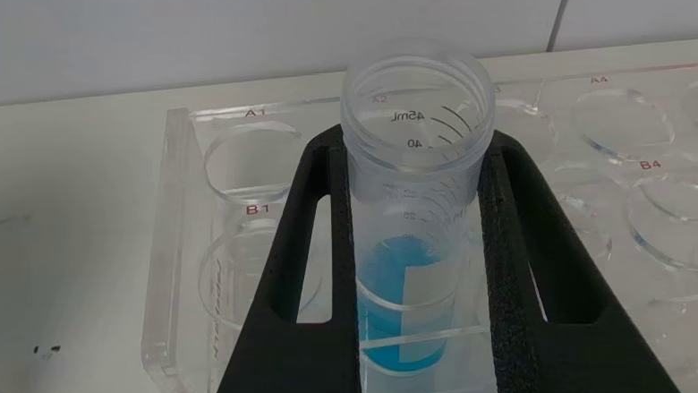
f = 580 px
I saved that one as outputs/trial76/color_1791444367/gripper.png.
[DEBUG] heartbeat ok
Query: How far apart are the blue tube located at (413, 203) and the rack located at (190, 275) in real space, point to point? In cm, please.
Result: 6.6
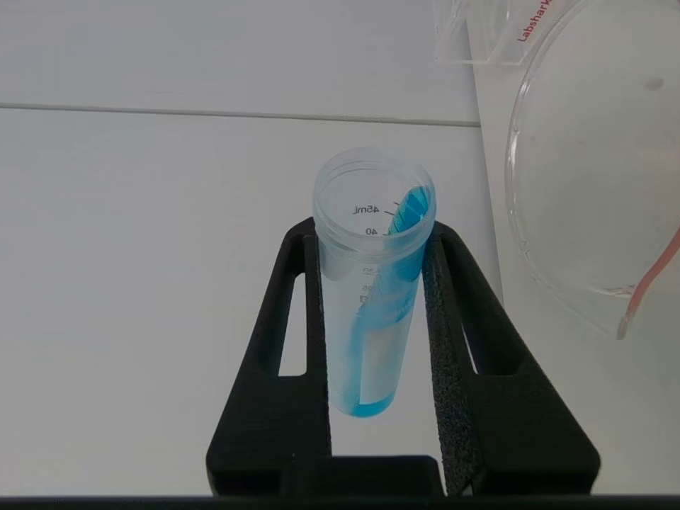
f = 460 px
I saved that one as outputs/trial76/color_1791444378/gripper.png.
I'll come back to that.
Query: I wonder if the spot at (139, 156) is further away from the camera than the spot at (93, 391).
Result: Yes.
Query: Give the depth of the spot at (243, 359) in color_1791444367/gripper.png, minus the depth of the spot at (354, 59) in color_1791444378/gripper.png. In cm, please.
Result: -36.6
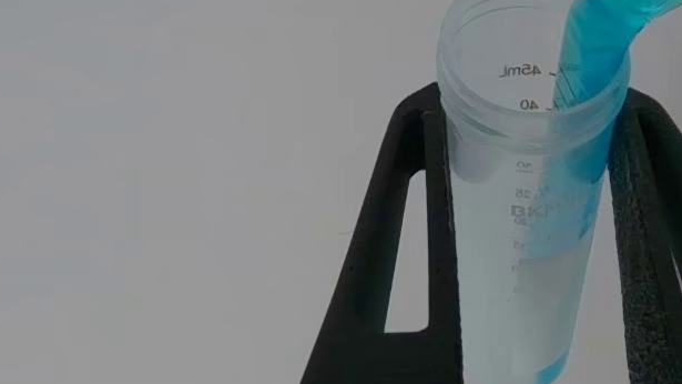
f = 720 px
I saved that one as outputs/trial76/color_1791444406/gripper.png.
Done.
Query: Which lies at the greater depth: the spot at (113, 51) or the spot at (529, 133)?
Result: spot at (113, 51)
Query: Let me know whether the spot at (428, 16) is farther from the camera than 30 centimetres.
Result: Yes.
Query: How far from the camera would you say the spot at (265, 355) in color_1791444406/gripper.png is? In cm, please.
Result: 36.2
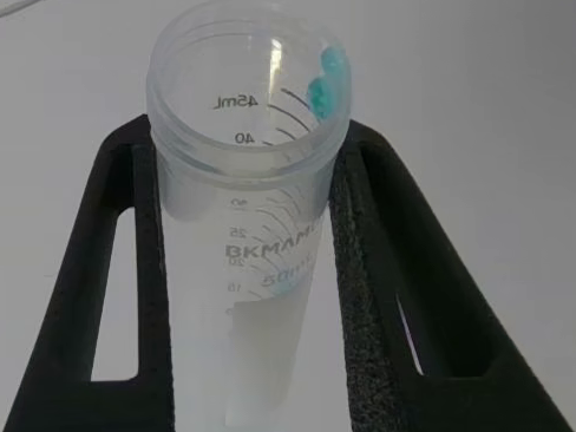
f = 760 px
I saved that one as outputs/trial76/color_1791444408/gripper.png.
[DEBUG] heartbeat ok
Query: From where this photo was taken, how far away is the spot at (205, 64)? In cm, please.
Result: 12.9
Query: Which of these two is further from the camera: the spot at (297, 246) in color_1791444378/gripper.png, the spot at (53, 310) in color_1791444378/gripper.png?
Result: spot at (53, 310) in color_1791444378/gripper.png
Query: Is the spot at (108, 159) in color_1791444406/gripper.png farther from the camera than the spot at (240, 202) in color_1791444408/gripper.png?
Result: Yes.
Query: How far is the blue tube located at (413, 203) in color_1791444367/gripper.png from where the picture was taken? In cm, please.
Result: 11.7
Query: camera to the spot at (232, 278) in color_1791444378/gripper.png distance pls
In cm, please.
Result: 37.1
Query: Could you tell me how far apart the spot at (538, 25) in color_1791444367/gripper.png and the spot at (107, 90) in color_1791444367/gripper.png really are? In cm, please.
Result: 22.5
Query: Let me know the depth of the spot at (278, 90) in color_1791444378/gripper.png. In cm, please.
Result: 42.3
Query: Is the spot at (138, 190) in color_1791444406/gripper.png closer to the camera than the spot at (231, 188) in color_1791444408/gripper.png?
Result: No.
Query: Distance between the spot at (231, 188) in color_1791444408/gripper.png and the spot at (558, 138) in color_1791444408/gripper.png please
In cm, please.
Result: 29.4
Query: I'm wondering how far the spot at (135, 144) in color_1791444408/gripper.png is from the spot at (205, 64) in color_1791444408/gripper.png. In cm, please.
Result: 1.9
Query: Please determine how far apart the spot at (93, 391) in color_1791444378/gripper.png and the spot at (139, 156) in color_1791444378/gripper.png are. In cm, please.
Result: 19.4
